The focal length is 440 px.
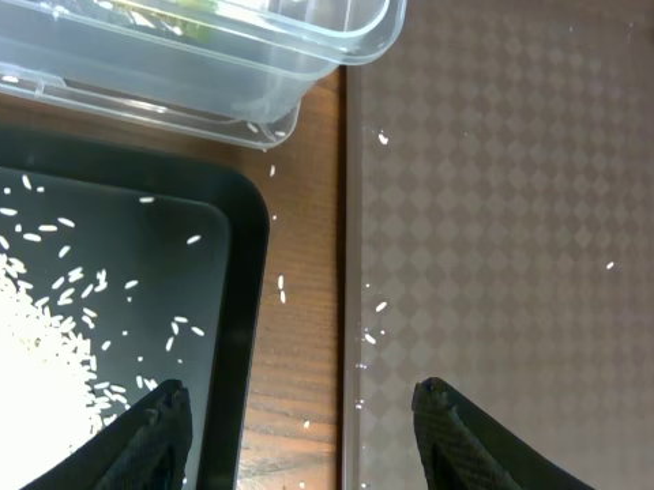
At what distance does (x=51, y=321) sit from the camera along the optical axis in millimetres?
188

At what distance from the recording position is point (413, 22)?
0.272m

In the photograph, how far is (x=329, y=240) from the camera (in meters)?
0.242

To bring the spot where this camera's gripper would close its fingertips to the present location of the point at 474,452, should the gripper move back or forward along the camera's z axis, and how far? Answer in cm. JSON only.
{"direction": "back", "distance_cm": 2.8}

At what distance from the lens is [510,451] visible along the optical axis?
2.54 inches

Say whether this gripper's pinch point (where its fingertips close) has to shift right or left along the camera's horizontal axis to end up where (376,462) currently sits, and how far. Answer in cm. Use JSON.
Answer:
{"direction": "right", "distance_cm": 3.3}

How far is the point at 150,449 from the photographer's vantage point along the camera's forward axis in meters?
0.071

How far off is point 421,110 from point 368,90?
0.036 meters

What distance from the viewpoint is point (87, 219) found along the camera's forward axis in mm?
197

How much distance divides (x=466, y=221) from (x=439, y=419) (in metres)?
0.208

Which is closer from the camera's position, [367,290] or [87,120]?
[87,120]

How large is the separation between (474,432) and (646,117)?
36.1 centimetres

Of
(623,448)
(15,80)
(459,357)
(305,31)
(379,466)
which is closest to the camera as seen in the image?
(305,31)

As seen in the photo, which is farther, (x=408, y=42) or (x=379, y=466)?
(x=408, y=42)

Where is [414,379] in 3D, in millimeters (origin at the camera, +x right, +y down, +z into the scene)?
(49, 75, 251)

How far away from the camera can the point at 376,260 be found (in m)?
0.249

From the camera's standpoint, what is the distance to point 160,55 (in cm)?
16.1

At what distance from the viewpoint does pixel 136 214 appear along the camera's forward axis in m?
0.205

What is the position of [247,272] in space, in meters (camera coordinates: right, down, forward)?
(-0.038, 0.013, 0.207)

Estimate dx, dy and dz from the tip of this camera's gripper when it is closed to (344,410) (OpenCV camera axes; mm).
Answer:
(16, 54, 140)

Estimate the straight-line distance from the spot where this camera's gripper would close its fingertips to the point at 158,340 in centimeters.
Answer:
13.1

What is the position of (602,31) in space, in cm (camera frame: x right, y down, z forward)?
(19.8, -15.3, 32.9)

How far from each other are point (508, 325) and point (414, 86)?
0.156 m

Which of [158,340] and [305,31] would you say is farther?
[158,340]

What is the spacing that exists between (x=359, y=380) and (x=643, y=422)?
21.5cm

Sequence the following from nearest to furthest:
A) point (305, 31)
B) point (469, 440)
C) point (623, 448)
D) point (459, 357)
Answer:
point (469, 440)
point (305, 31)
point (459, 357)
point (623, 448)

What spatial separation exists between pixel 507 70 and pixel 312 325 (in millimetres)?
209
